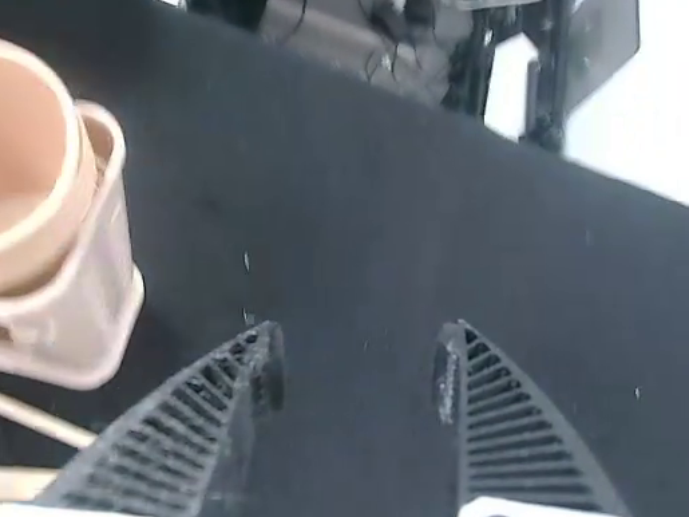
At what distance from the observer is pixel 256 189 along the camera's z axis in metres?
0.37

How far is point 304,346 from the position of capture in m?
0.35

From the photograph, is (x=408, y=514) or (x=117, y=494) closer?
(x=117, y=494)

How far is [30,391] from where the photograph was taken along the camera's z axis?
314mm

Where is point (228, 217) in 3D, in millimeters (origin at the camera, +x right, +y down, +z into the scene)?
(-70, -25, 364)

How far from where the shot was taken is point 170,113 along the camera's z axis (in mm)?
380

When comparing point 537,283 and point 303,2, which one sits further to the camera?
point 303,2

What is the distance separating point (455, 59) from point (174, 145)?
3.297ft

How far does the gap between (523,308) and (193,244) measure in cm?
20.9

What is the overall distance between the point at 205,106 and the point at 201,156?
0.118 ft

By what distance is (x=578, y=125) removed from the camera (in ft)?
3.32

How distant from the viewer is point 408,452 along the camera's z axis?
1.119 feet

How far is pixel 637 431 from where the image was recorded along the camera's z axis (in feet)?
1.22

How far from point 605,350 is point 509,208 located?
0.11 metres

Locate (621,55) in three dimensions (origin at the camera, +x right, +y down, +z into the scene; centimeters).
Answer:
(43.0, -31.5, 92.9)

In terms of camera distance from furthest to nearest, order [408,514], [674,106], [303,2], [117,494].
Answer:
[303,2]
[674,106]
[408,514]
[117,494]

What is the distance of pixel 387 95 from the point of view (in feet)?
1.36

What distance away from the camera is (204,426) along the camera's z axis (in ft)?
0.32

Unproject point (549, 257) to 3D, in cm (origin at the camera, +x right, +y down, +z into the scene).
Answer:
(13.5, 0.0, 39.8)

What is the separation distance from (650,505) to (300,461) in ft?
0.69

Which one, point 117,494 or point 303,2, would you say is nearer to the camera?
point 117,494

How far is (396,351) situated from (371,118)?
15.8 cm

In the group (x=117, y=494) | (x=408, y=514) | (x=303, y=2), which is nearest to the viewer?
(x=117, y=494)
